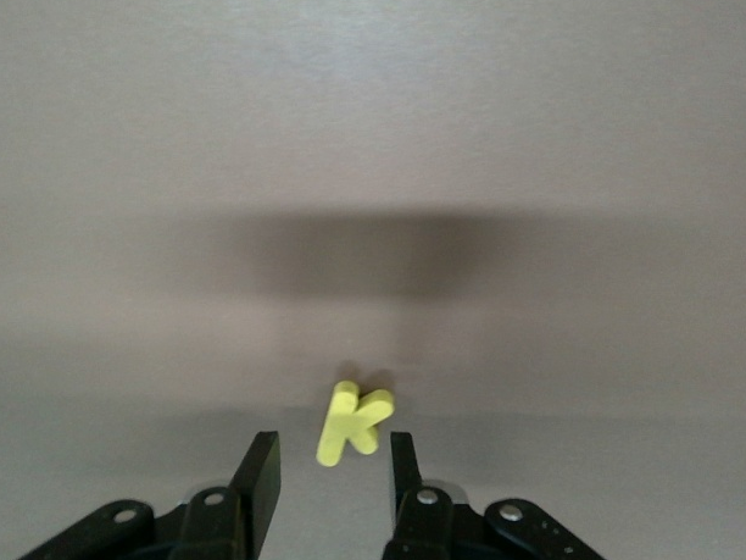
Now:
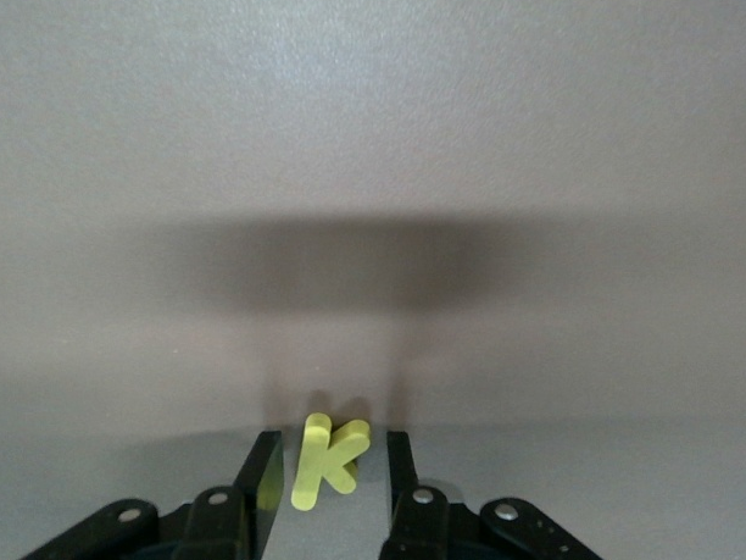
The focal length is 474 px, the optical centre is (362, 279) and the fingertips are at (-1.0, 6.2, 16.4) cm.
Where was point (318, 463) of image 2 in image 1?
[344, 425]
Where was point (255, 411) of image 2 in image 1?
[277, 387]
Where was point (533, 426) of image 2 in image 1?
[539, 414]
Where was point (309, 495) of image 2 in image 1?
[333, 453]
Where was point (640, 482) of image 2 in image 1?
[637, 470]
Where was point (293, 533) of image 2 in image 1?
[314, 487]
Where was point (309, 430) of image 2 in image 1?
[336, 395]
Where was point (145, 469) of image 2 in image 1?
[174, 436]
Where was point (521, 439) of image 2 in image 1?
[526, 425]
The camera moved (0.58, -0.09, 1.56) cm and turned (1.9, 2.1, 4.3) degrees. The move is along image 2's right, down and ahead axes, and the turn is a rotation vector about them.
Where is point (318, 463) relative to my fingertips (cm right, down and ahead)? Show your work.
Same point in image 1: (344, 425)
Lens distortion: small
Corrected for the turn = (344, 425) rotated by (-1.9, -2.1, -4.3) degrees = (338, 444)
Shift in x = 338 - 318 = 20 px
Pixels from centre = 338 - 362 = -24 px
Depth = (focal length × move right - pixels from centre × move ahead) / shift = (474 × 0.58 - (-24) × 1.56) / 20 = (274.92 - (-37.44)) / 20 = 312.36 / 20 = 15.6 cm
Right of the camera = (x - centre x) × depth / focal length = (318 - 362) × 15.6 / 474 = -1.4 cm
Down from the camera = (y - centre y) × depth / focal length = (463 - 279) × 15.6 / 474 = 6.1 cm
Offset = (right, down, depth) - fingertips = (-1.4, 6.1, 15.6) - (-1.0, 6.2, 16.4) = (-0.4, -0.1, -0.8) cm
Would closing now pinch that exact spot? yes
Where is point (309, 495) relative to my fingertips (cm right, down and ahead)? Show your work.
Same point in image 1: (333, 453)
Lens distortion: small
Corrected for the turn = (333, 453) rotated by (-1.9, -2.1, -4.3) degrees = (329, 474)
Shift in y = 474 - 495 = -21 px
Pixels from centre = 474 - 279 = 195 px
Depth = (focal length × move down - pixels from centre × move ahead) / shift = (474 × (-0.09) - 195 × 1.56) / (-21) = (-42.66 - 304.2) / (-21) = -346.86 / (-21) = 16.5 cm
Right of the camera = (x - centre x) × depth / focal length = (309 - 362) × 16.5 / 474 = -1.8 cm
Down from the camera = (y - centre y) × depth / focal length = (495 - 279) × 16.5 / 474 = 7.5 cm
Offset = (right, down, depth) - fingertips = (-1.8, 7.5, 16.5) - (-1.0, 6.2, 16.4) = (-0.8, 1.3, 0.1) cm
Would closing now pinch that exact spot? maybe
